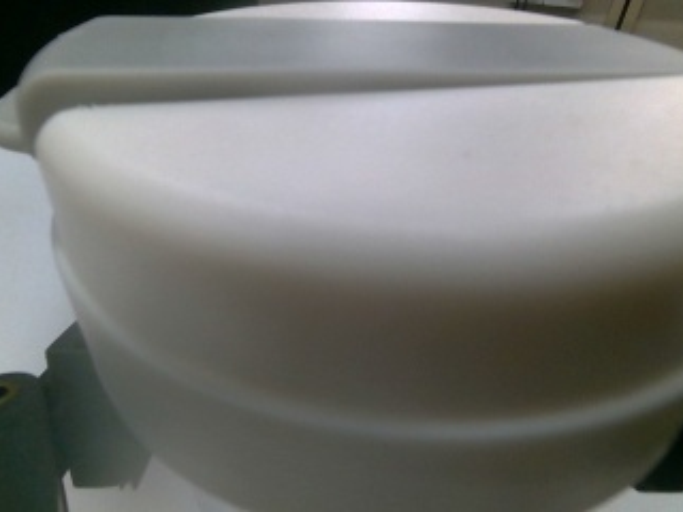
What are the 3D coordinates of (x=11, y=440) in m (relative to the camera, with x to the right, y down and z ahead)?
(-0.040, 0.022, 0.053)

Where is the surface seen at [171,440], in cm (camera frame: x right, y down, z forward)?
(-2.6, 2.8, 6.9)

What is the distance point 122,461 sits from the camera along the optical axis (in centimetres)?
7.4

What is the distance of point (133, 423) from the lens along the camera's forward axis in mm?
71

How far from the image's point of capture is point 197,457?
0.068 meters

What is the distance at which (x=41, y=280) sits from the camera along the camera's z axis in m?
0.227

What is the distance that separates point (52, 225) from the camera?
0.868ft

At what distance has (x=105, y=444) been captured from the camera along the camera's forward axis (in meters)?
0.073

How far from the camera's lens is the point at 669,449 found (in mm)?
80

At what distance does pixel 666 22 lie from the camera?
1.078 metres

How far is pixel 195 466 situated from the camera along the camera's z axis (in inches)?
2.73
